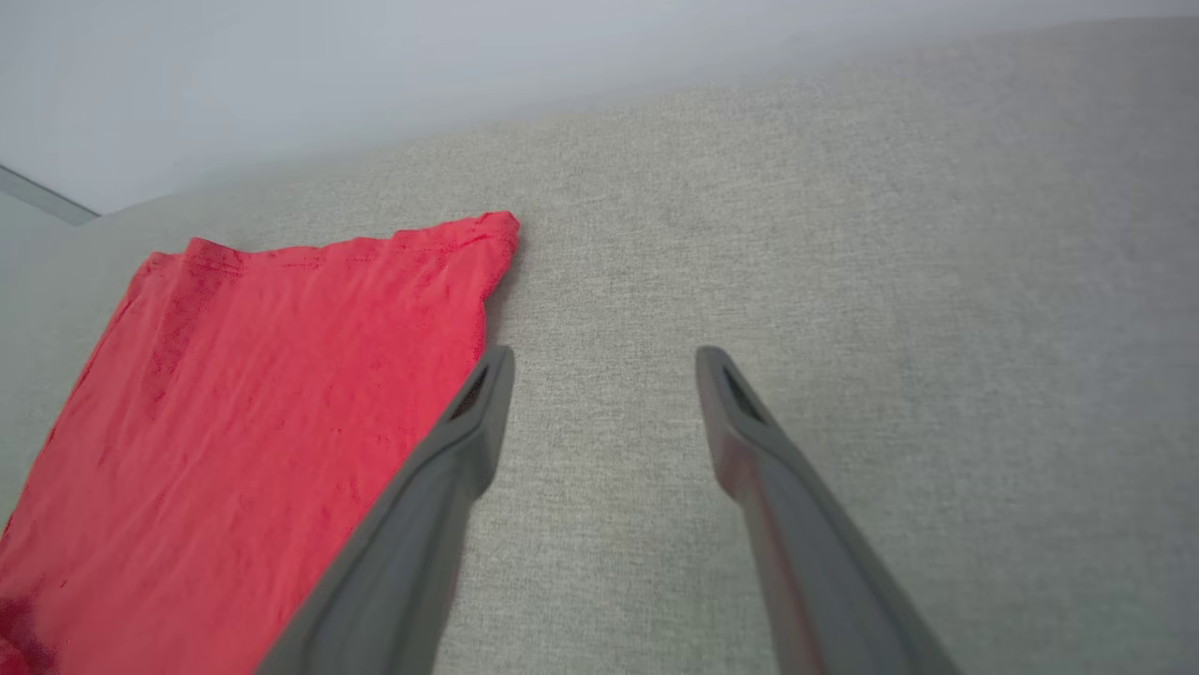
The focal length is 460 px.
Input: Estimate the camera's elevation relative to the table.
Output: The camera is at 18.3cm.
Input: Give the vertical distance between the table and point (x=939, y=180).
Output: Its height is 0.0cm.
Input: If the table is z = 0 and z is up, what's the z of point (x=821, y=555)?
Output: It's 10.7cm up.
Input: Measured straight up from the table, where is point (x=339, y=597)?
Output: Its height is 13.0cm.
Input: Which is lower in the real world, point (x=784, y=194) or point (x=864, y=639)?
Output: It's point (x=784, y=194).
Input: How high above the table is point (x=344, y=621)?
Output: It's 13.1cm up.
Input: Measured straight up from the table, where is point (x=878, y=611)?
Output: Its height is 11.1cm.
